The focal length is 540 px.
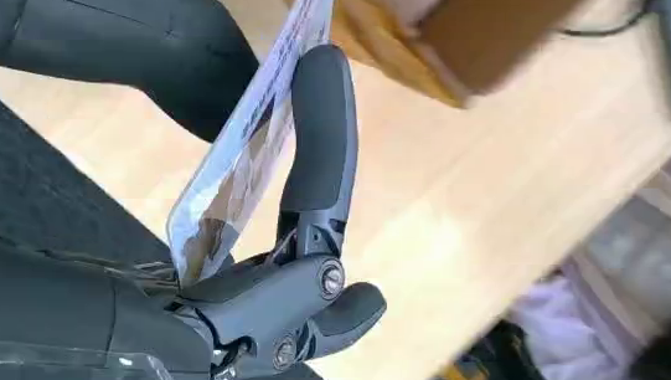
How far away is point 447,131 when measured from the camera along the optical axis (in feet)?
1.36

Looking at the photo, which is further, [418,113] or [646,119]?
[646,119]

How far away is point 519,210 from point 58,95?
0.41m

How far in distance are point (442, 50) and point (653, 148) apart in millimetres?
454

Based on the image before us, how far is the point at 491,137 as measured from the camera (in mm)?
444

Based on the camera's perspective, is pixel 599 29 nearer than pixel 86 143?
No

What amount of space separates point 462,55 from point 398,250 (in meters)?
0.25

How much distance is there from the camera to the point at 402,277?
0.47 meters

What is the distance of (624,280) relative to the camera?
2.384ft

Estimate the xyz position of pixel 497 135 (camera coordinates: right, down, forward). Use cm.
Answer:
(12.9, -4.4, 44.7)

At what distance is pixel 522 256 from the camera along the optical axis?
553 millimetres

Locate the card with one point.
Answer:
(268, 109)

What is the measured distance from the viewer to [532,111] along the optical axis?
1.496 feet

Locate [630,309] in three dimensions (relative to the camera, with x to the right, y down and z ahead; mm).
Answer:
(359, 146, 710)

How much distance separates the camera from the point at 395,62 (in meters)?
0.23

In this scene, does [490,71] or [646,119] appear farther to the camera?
[646,119]

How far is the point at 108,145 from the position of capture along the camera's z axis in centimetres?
27.9

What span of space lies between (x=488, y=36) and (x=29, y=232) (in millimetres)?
1127
